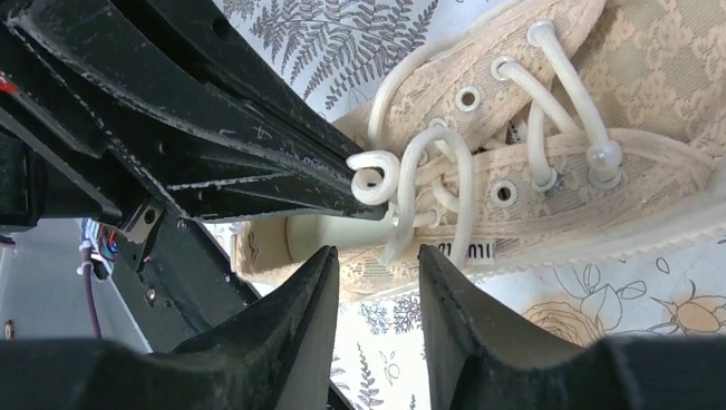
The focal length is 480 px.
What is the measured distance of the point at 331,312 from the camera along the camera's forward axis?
112mm

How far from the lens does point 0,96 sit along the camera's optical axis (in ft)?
0.45

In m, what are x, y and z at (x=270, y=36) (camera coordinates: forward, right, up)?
(0.328, -0.063, 0.115)

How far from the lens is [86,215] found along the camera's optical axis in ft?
1.50

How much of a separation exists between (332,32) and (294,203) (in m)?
0.14

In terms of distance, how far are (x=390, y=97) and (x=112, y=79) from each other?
0.295ft

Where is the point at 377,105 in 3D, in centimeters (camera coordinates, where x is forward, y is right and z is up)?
(17.6, 0.5, 3.7)

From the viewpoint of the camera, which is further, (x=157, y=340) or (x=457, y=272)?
(x=157, y=340)

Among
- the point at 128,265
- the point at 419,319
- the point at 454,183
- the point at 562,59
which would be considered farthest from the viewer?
the point at 128,265

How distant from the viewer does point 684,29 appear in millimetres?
135

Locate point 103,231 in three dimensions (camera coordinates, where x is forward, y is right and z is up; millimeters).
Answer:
(481, -255, -26)

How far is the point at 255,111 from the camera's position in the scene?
15.8 cm

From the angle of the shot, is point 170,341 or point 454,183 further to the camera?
point 170,341

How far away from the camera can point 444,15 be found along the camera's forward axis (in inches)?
9.31

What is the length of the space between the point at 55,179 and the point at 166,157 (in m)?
0.32

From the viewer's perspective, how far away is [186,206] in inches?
7.45

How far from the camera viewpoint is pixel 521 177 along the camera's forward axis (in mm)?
151

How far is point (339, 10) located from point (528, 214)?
19.1 cm

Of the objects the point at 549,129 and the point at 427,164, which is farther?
the point at 427,164

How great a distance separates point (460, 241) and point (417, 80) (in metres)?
0.06

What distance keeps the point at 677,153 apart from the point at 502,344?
0.09m

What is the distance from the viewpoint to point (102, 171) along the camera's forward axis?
175mm

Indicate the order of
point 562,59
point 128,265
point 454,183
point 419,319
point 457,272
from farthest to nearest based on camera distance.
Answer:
point 128,265, point 419,319, point 454,183, point 562,59, point 457,272
